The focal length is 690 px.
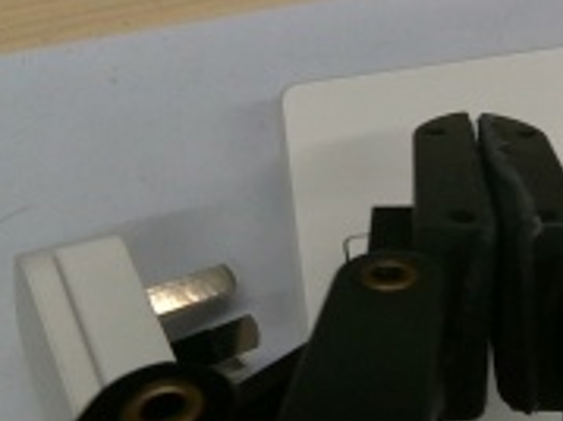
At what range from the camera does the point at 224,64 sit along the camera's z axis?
168 millimetres

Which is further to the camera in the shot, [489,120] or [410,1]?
[410,1]

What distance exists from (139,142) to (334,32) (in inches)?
2.06

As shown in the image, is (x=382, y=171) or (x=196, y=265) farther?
(x=196, y=265)

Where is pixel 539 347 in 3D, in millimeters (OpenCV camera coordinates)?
(30, 16, 77)

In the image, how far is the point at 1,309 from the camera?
0.154 m

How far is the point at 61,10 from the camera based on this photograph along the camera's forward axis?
0.209m

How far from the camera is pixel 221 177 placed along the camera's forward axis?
0.157 meters

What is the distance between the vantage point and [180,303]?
5.37 inches

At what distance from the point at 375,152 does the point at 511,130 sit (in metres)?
0.036

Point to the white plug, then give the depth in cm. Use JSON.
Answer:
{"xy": [83, 315], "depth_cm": 11.3}

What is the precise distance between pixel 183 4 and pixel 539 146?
140mm

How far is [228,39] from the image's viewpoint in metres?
0.171

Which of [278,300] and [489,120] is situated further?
[278,300]

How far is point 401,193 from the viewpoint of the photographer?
0.123 m

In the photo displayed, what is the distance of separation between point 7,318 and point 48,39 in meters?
0.088

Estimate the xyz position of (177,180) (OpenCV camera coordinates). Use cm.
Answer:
(-2.2, -0.7, 15.9)

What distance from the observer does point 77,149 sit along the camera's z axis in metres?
0.165
